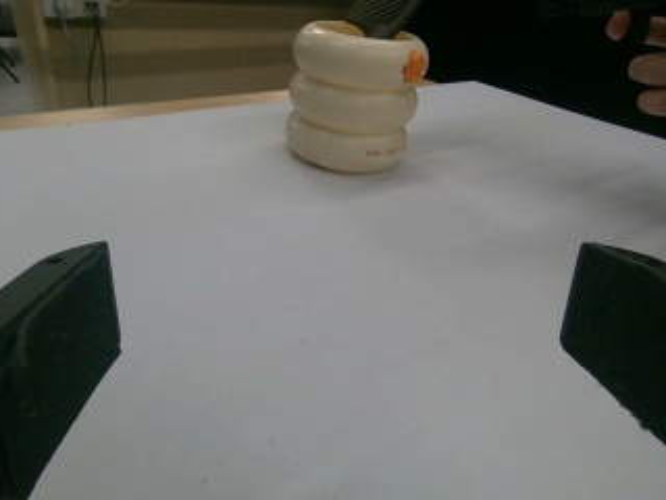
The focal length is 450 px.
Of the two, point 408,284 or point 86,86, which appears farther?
point 86,86

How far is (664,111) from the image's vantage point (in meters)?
0.351

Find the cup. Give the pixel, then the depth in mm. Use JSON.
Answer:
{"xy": [354, 96], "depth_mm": 325}

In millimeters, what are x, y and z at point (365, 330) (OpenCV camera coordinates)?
(14, 37, 213)

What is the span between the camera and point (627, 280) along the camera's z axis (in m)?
0.084

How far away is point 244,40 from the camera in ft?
5.185

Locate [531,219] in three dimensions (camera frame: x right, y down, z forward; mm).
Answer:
(141, -22, 337)

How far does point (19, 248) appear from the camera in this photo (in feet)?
0.716

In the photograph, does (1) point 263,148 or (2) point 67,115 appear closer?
(1) point 263,148

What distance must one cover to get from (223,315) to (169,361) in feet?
0.115

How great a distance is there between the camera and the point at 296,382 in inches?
7.09

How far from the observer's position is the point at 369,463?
15.6 centimetres

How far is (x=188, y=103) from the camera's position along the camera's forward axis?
1.678 ft

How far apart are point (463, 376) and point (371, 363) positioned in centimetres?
3.9

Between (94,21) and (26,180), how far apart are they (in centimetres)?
128.9

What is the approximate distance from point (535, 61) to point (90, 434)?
3.530ft

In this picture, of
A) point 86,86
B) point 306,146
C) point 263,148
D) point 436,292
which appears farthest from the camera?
point 86,86

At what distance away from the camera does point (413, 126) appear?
48.9 cm
